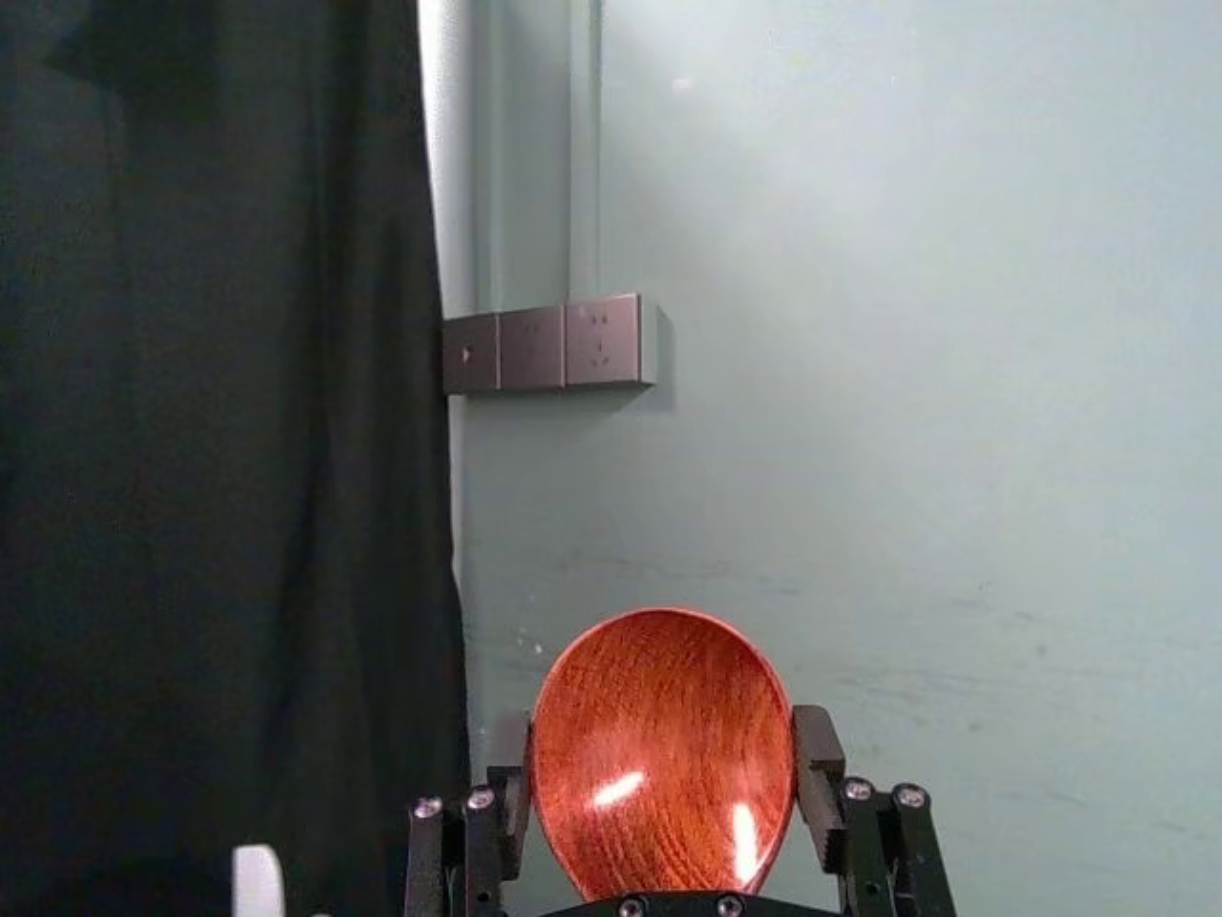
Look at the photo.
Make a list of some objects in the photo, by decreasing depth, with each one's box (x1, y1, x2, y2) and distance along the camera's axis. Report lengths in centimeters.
- wall power socket: [443, 313, 500, 394]; 83.5 cm
- wall power socket: [500, 306, 565, 390]; 78.9 cm
- black curtain: [0, 0, 468, 915]; 75.6 cm
- wall power socket: [565, 294, 659, 388]; 74.0 cm

